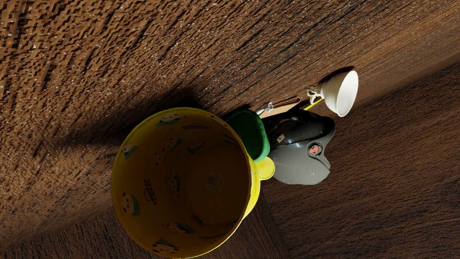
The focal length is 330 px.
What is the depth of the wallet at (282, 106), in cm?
94.1
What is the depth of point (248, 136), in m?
0.746
